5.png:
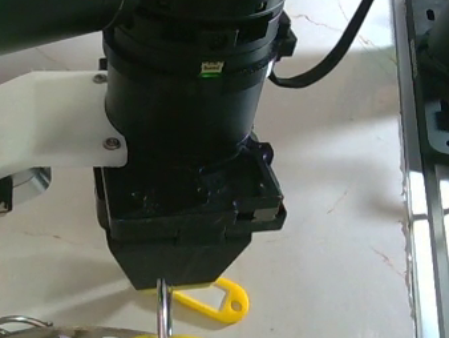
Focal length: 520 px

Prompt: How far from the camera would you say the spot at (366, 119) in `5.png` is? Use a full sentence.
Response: Measured from the camera, the spot at (366, 119) in `5.png` is 0.372 metres away.

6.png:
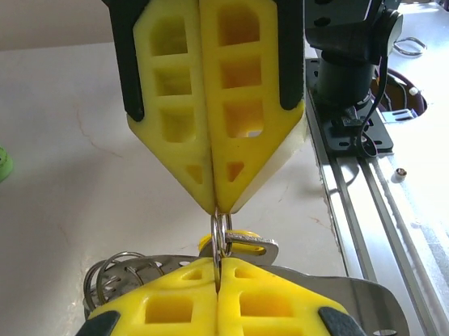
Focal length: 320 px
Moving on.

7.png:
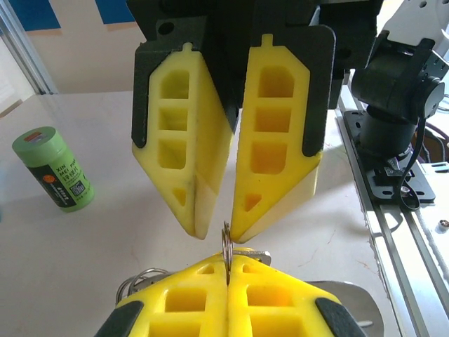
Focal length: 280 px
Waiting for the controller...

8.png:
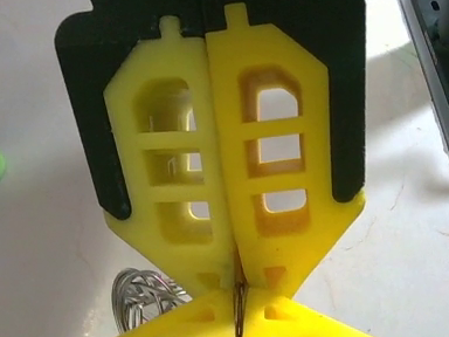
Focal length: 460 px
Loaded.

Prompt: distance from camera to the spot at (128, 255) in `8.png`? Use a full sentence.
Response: From the lens, the spot at (128, 255) in `8.png` is about 0.322 metres away.

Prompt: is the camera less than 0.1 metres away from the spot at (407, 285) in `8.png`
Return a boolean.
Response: False

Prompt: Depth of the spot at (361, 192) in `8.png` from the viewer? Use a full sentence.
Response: Relative to the camera, the spot at (361, 192) in `8.png` sits at a depth of 0.084 metres.

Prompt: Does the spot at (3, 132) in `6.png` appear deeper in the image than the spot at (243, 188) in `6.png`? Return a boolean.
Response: True

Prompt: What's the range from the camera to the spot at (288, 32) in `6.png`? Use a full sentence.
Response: The spot at (288, 32) in `6.png` has a depth from the camera of 0.076 metres.

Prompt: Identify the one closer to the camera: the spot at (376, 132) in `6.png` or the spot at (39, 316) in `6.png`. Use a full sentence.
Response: Looking at the spot at (376, 132) in `6.png` and the spot at (39, 316) in `6.png`, what sits nearer the lens is the spot at (39, 316) in `6.png`.

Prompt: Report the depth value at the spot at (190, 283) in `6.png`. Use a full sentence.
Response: Seen from the camera, the spot at (190, 283) in `6.png` lies at a depth of 0.077 metres.

